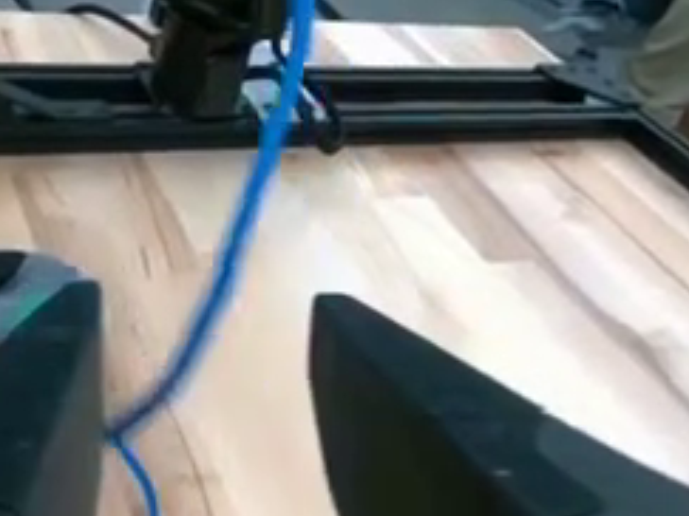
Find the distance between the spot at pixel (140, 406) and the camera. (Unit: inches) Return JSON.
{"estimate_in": 15.7}

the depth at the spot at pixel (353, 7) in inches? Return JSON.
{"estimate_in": 112.2}

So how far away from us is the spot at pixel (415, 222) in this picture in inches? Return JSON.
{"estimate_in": 23.0}

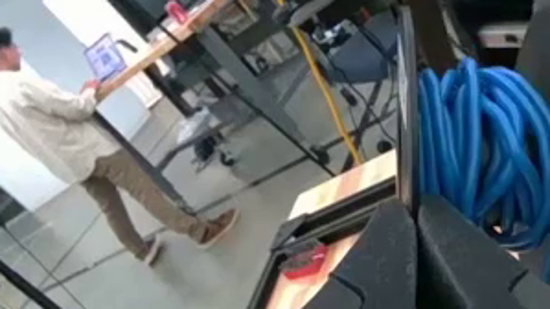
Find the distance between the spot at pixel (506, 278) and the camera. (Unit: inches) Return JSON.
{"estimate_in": 2.7}

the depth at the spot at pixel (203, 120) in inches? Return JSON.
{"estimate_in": 155.0}

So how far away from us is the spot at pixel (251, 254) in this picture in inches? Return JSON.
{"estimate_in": 117.3}

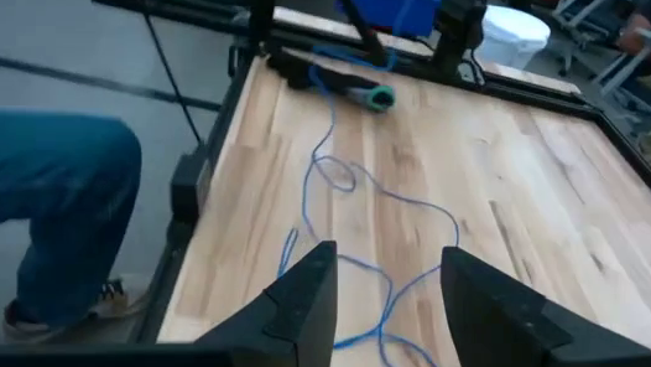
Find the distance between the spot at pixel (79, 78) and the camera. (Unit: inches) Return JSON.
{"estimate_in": 69.2}

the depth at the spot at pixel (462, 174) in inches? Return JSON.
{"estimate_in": 22.7}

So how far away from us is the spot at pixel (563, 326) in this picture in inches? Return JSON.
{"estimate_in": 2.4}

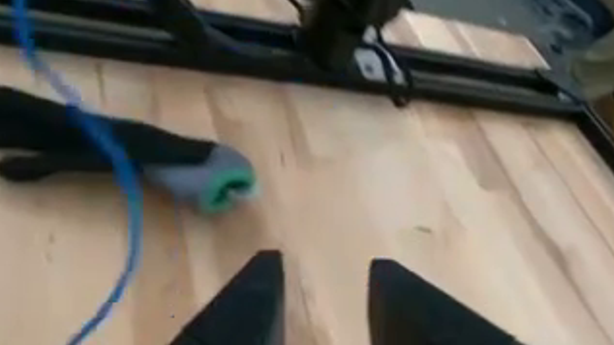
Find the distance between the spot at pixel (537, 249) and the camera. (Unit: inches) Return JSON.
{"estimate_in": 23.0}

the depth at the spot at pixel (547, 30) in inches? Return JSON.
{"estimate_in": 88.1}

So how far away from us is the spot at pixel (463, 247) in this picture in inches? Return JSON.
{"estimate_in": 21.4}

